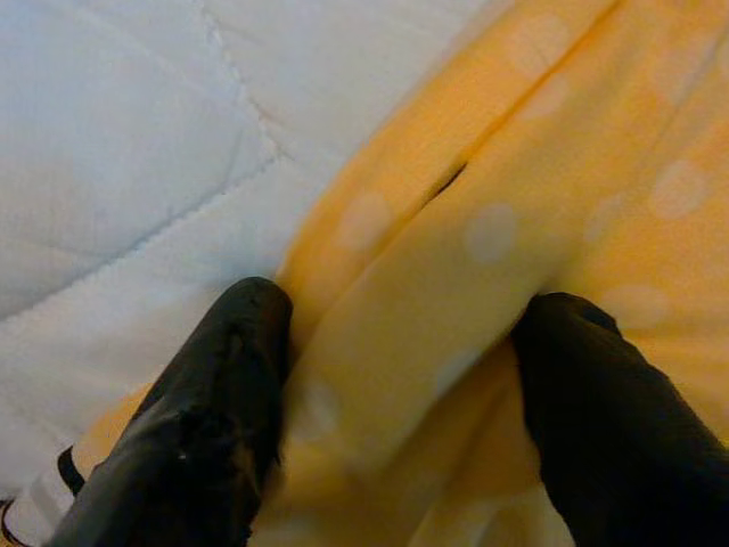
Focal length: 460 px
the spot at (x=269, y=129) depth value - 0.090 m
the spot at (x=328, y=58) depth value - 0.086 m
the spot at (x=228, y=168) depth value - 0.092 m
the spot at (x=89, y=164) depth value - 0.089 m
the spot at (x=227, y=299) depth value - 0.084 m
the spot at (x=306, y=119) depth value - 0.090 m
